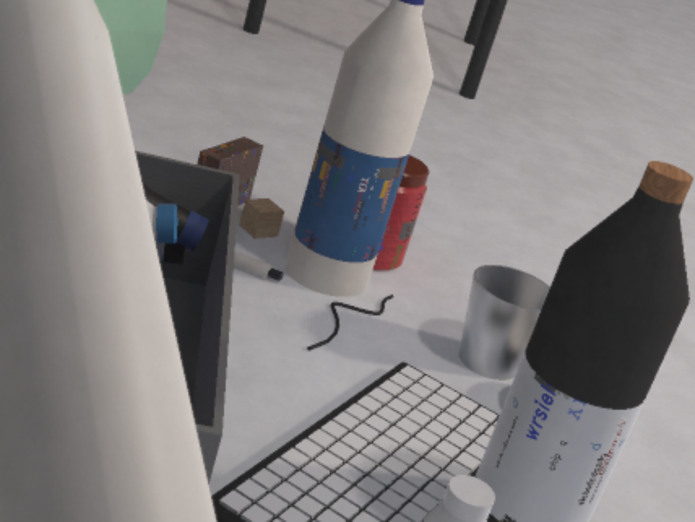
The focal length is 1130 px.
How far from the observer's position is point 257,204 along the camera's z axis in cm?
120.1

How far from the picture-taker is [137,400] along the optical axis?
9.03 inches

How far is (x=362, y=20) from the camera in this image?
2171mm

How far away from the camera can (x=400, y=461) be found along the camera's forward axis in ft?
2.901

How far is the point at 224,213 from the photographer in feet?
3.353

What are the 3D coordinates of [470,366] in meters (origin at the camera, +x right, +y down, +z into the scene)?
(0.116, 0.100, 1.073)

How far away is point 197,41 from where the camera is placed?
1762mm

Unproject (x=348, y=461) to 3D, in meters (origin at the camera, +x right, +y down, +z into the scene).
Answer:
(0.001, 0.153, 0.868)

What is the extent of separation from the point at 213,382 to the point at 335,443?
172 mm

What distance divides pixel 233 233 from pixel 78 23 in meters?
0.623

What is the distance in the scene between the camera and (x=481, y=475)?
826mm

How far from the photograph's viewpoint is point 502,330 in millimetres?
1038

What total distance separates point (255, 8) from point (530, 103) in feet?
1.647

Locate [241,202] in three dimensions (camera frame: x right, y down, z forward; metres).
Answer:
(-0.119, -0.065, 1.260)

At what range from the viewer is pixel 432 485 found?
2.836 ft
